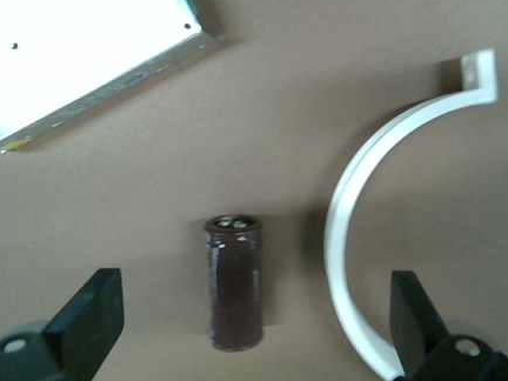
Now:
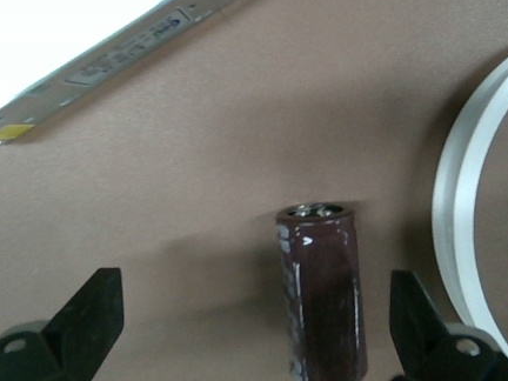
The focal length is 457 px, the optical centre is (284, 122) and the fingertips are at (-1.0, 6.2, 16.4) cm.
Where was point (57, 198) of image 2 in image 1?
[47, 194]
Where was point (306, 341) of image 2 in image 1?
[218, 316]
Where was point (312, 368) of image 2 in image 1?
[221, 335]
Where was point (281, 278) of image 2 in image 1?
[206, 267]
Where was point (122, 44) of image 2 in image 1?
[98, 92]
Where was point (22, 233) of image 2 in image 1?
[20, 217]
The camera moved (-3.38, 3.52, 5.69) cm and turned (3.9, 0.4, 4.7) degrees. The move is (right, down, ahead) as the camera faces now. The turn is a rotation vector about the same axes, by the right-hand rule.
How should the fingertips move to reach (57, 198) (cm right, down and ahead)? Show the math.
Match in image 1: (47, 194)
Lens distortion: small
Without the rotation = (47, 194) rotated by (-3.9, -0.4, -4.7) degrees = (48, 246)
Parallax in y = 246 - 198 = 48 px
Pixels from centre = 246 - 122 = 124 px
Depth = (focal length · move down - pixels from centre · move ahead) / parallax = (457 · 3.52 - 124 · 5.69) / 48 = (1608.64 - 705.56) / 48 = 903.08 / 48 = 18.8 cm
Right of the camera = (x - centre x) · depth / focal length = (57 - 284) · 18.8 / 457 = -9.3 cm
Down from the camera = (y - centre y) · depth / focal length = (198 - 122) · 18.8 / 457 = 3.1 cm
Offset = (right, down, depth) - fingertips = (-9.3, 3.1, 18.8) - (-1.0, 6.2, 16.4) = (-8.3, -3.1, 2.4) cm
Between the fingers? no
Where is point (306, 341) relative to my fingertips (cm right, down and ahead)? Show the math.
Match in image 1: (218, 316)
Lens distortion: small
Without the rotation = (218, 316) rotated by (-3.9, -0.4, -4.7) degrees = (231, 359)
Parallax in x = 231 - 306 = -75 px
Pixels from centre = 231 - 284 = -53 px
Depth = (focal length · move right - pixels from centre · move ahead) / parallax = (457 · (-3.38) - (-53) · 5.69) / (-75) = (-1544.66 - (-301.57)) / (-75) = -1243.09 / (-75) = 16.6 cm
Right of the camera = (x - centre x) · depth / focal length = (306 - 284) · 16.6 / 457 = 0.8 cm
Down from the camera = (y - centre y) · depth / focal length = (341 - 122) · 16.6 / 457 = 8.0 cm
Offset = (right, down, depth) - fingertips = (0.8, 8.0, 16.6) - (-1.0, 6.2, 16.4) = (1.8, 1.8, 0.2) cm
Between the fingers? maybe
